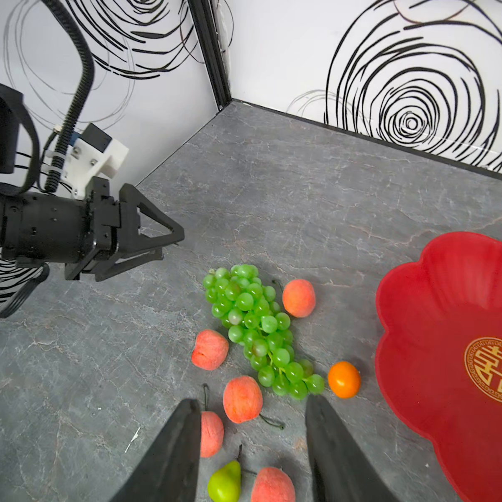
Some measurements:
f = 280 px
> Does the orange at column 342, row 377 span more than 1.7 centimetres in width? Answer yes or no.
Yes
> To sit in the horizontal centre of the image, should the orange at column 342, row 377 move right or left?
Left
